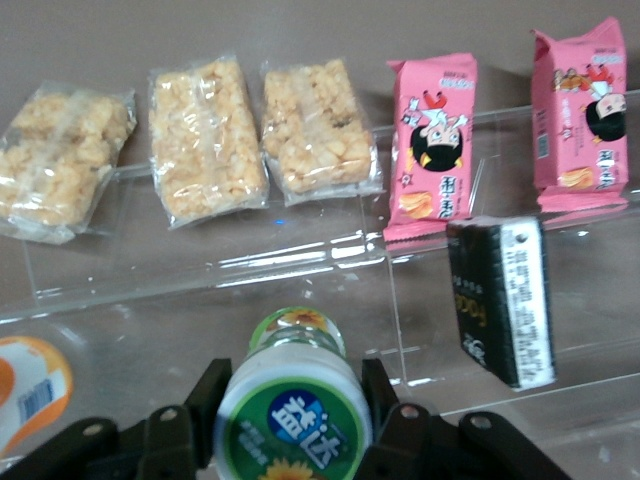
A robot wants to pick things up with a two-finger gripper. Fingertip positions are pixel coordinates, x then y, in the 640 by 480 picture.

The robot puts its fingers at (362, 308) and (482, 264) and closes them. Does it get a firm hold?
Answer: No

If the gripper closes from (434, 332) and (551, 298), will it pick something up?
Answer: Yes

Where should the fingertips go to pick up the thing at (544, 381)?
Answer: [[431, 344], [551, 259]]

